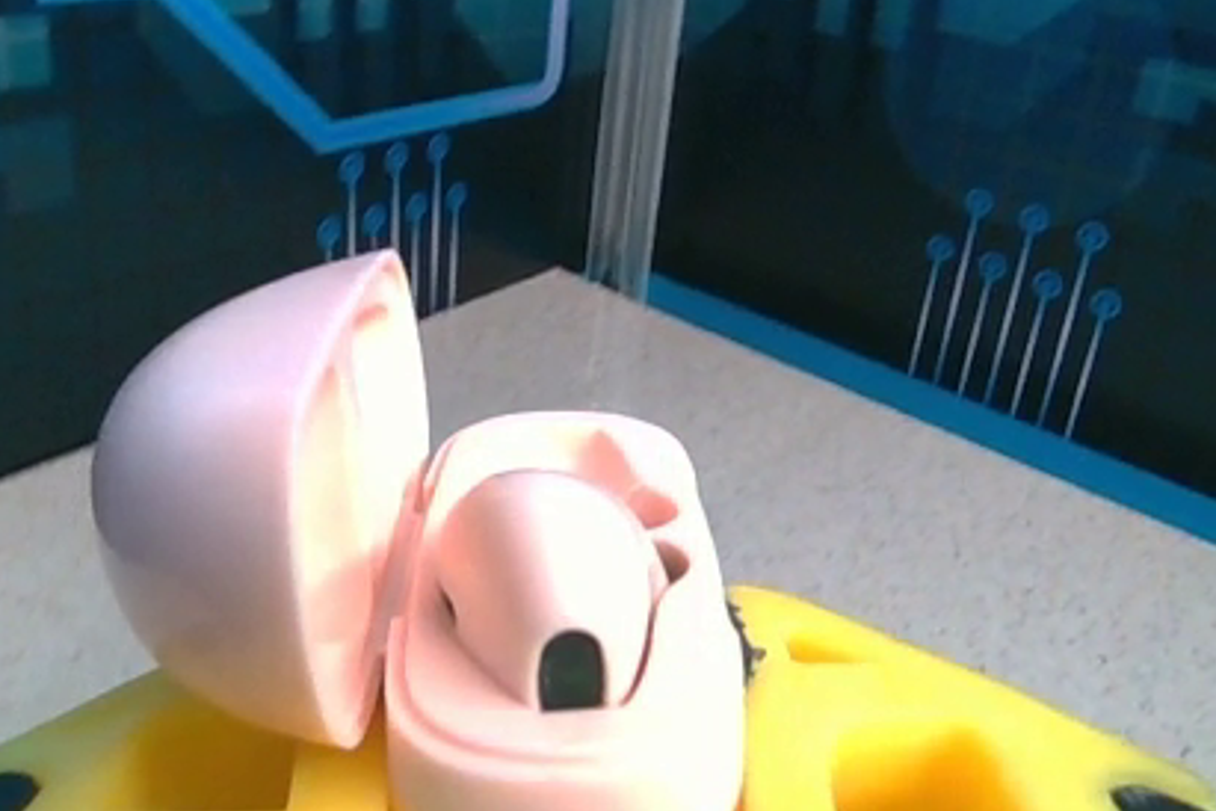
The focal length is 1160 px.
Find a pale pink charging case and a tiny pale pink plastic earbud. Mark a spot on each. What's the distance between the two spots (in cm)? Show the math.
Pale pink charging case: pixel (273, 495), depth ~ 5.7 cm
Tiny pale pink plastic earbud: pixel (548, 575), depth ~ 6.1 cm
Offset across the image ~ 1.5 cm
Depth offset = 6.1 - 5.7 = 0.4 cm
Distance = sqrt(offset across the image**2 + depth offset**2) = sqrt(1.5**2 + 0.4**2) = 1.6 cm
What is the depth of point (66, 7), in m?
0.558
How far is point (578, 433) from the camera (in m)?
0.090
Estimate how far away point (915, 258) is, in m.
0.788
